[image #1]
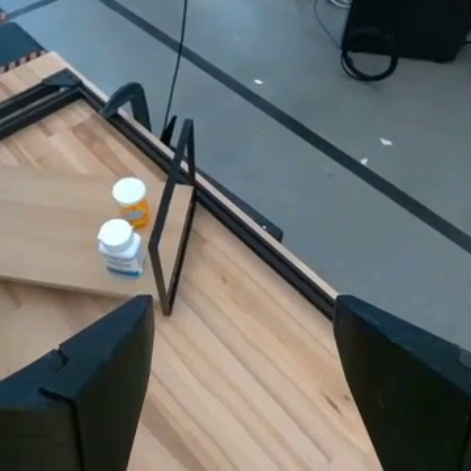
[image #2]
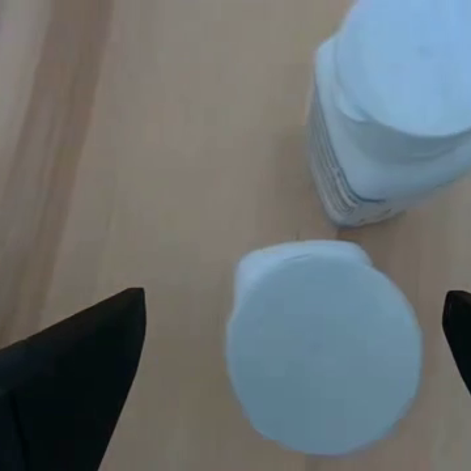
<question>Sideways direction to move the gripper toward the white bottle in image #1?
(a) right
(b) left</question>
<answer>b</answer>
